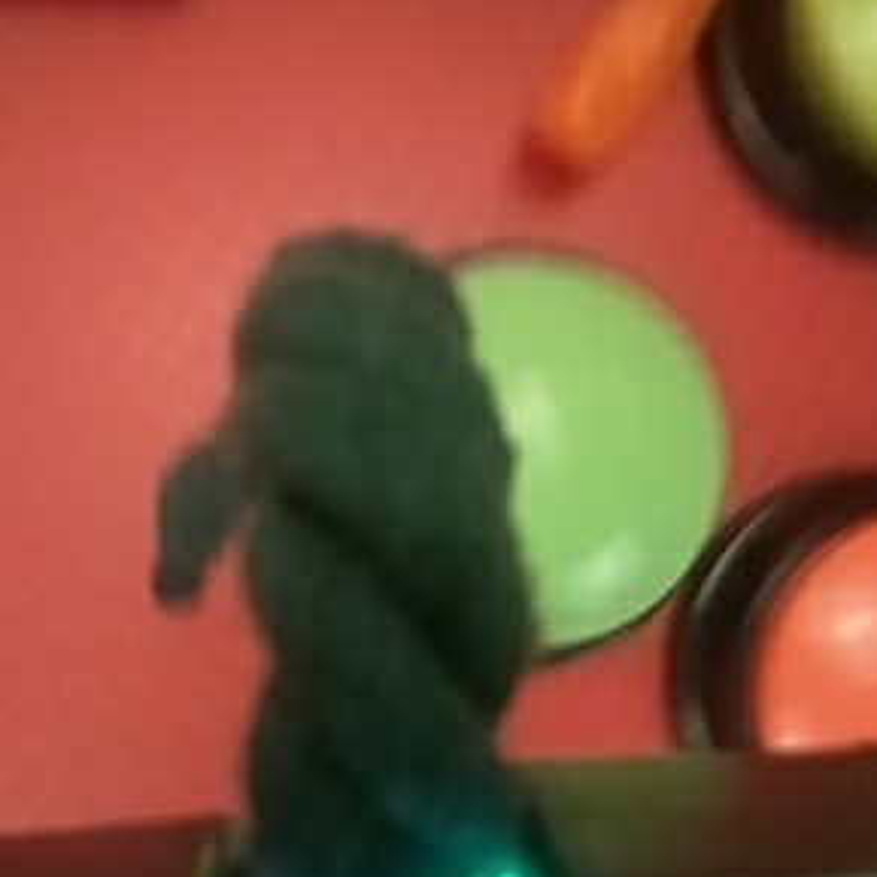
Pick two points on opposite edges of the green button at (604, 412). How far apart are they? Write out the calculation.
True size ≈ 6.9 cm
Endpoints: (571, 256), (648, 618)
Apparent size = sqrt((648 - 571)^2 + (618 - 256)^2) = 370 px
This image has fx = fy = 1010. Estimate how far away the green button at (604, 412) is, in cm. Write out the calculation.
Distance from the camera = focal length * true size / apparent size = 1010 * 6.9 / 370 = 18.8 cm
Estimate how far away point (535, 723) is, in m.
0.221
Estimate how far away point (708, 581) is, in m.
0.214
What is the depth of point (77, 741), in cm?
21.5
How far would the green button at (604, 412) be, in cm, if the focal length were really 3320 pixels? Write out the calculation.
Distance from the camera = focal length * true size / apparent size = 3320 * 6.9 / 370 = 61.9 cm
